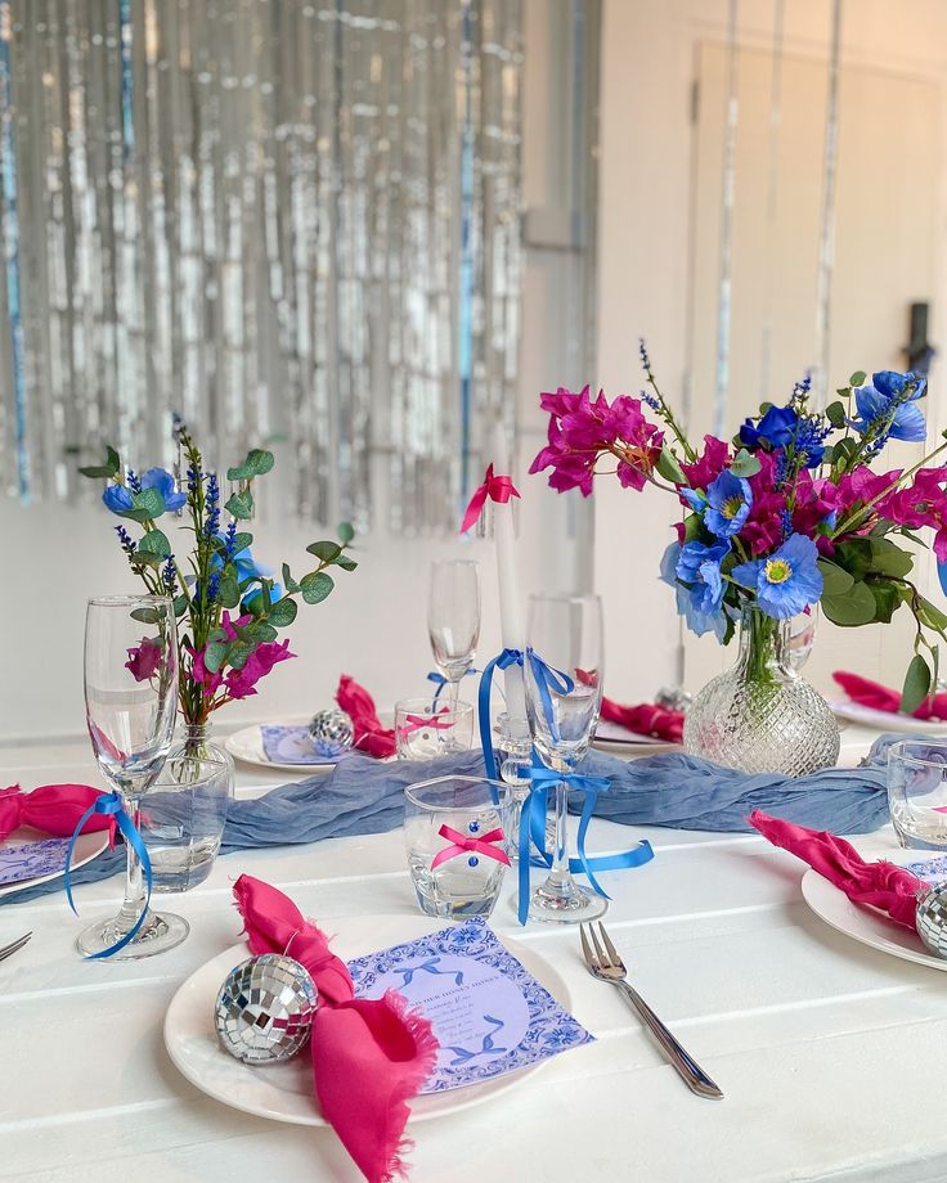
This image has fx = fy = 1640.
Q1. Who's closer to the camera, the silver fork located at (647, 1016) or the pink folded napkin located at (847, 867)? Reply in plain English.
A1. I'd say the silver fork.

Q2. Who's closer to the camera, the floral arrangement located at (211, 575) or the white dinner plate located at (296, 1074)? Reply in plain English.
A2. I'd say the white dinner plate.

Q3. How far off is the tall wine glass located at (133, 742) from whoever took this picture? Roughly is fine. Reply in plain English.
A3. 105 cm.

